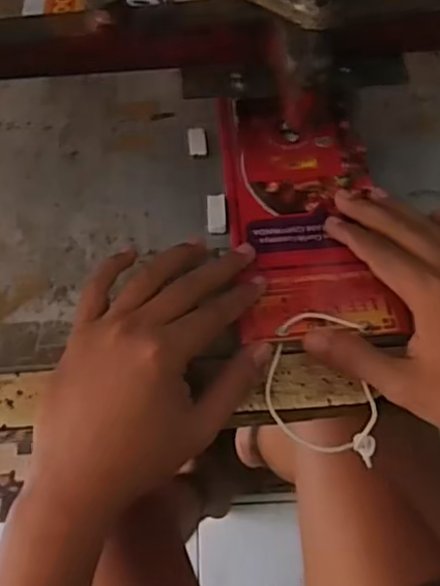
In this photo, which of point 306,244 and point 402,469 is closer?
point 306,244

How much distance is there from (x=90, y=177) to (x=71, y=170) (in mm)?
16

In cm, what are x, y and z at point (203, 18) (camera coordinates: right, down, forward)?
(-1.1, -17.5, 38.8)

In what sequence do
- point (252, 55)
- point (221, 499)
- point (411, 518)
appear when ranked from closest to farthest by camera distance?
point (252, 55) < point (411, 518) < point (221, 499)

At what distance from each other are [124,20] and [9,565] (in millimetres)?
321

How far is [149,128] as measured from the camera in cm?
46.8

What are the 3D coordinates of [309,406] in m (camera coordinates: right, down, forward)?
(0.053, 0.067, 0.374)

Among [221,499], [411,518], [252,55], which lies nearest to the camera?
[252,55]

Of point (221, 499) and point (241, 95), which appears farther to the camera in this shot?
point (221, 499)

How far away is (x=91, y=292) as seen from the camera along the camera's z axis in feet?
1.212

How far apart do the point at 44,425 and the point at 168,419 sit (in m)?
0.071

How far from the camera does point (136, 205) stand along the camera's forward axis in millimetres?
438

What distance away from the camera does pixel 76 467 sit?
12.68 inches

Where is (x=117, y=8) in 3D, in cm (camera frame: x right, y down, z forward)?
(-6.4, -17.9, 38.3)

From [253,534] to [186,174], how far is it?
2.966 feet

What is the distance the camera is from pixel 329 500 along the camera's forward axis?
0.479m

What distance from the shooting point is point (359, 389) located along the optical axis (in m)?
0.375

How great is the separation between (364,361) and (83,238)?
20.4cm

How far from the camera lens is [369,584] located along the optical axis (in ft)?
1.480

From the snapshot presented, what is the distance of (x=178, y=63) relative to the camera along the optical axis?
405 mm

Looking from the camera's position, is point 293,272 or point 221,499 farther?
point 221,499

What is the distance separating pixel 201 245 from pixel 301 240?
0.069 meters

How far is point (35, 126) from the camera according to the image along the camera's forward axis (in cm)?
47.3
